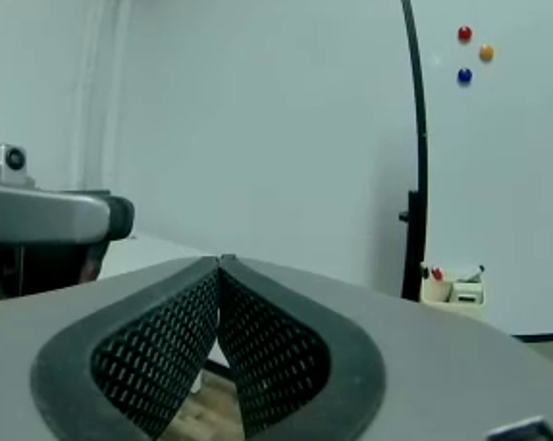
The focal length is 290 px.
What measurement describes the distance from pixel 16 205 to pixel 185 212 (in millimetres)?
1296

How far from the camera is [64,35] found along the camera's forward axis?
91.8 cm

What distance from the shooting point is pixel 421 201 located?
56.6cm

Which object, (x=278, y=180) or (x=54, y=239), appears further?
(x=278, y=180)

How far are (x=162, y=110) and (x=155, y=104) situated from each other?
68mm

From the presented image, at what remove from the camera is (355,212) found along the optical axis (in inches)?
43.14

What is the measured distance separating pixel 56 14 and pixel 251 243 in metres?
1.379

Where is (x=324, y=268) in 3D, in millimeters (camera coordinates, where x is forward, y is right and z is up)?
(1167, 180, -183)

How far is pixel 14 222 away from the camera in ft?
0.374

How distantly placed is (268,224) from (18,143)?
1.111 metres

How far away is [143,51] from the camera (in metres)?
1.326

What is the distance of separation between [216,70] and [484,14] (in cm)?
108.8

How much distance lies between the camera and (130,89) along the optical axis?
4.295ft

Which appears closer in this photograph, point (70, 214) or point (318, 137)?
point (70, 214)

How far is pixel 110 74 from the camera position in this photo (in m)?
1.190

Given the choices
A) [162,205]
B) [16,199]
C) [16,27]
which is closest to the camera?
[16,199]

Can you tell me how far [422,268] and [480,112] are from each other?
30.7 centimetres

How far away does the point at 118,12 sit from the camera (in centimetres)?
111.7

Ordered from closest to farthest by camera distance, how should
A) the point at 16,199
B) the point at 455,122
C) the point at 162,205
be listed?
the point at 16,199, the point at 455,122, the point at 162,205

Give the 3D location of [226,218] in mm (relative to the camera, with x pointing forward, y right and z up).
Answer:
(1296, -216, 4)

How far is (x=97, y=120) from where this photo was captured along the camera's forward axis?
1.198 meters

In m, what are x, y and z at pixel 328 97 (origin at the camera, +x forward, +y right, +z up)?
(1.047, 0.211, 0.452)

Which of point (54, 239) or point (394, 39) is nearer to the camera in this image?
point (54, 239)
